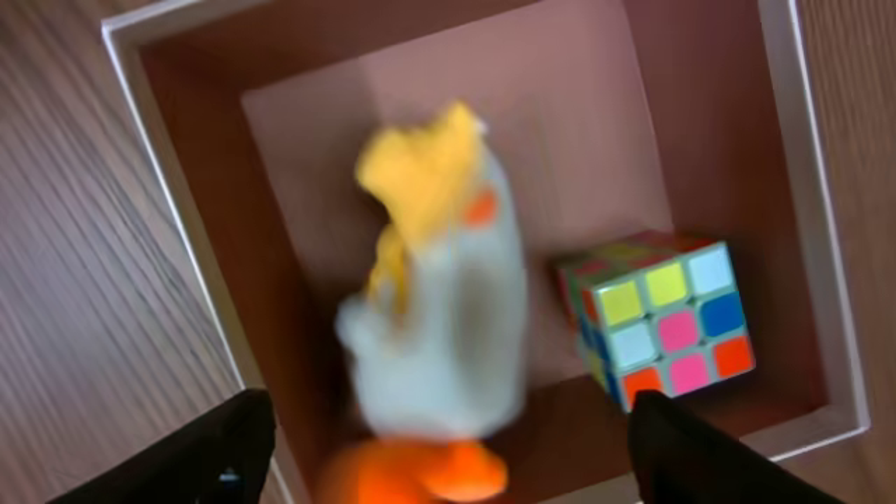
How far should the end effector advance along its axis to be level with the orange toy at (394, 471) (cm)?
5.2 cm.
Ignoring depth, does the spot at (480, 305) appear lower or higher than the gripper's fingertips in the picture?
Higher.
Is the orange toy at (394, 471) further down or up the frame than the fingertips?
Down.
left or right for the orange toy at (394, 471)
Left.
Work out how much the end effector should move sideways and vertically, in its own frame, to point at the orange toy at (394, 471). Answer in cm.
Left by 2.0 cm / down by 8.0 cm.
